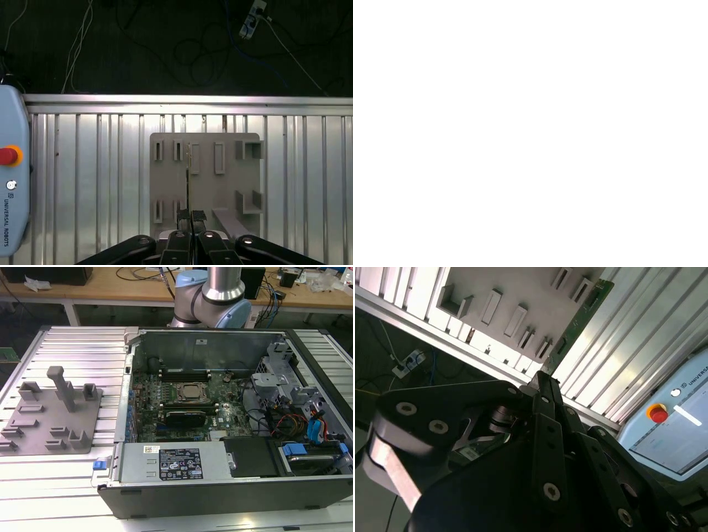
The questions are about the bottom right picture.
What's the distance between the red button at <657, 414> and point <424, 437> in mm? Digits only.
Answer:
435
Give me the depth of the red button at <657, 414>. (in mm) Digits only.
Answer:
407
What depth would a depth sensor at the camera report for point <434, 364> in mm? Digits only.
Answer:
1331
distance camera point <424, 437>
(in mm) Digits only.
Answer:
68
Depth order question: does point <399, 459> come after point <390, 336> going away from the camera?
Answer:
No.
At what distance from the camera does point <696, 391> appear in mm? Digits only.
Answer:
400
